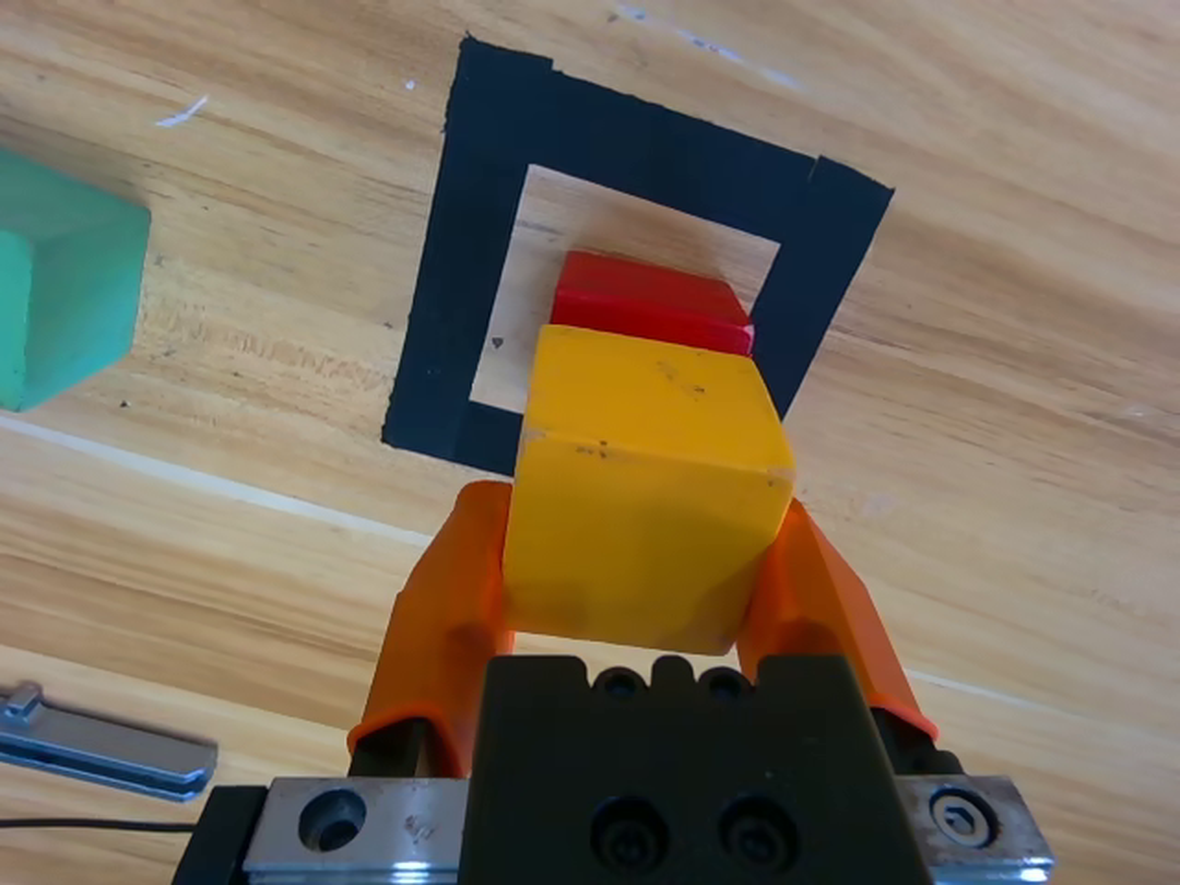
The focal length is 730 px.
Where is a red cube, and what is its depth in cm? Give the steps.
Location: (649, 299)
Opposite edges: (557, 285), (750, 317)
Size in pixels = √((750 - 557)² + (317 - 285)²) = 196 px
Actual size ≈ 4.1 cm
Depth = focal length × actual size / size in pixels = 730 × 4.1 / 196 = 15.3 cm
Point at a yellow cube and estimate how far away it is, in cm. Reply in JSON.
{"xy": [646, 485], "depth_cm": 10.7}
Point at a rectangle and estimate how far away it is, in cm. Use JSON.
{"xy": [485, 222], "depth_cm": 17.3}
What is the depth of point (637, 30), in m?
0.15
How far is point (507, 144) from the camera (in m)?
0.16
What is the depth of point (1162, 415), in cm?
18.8
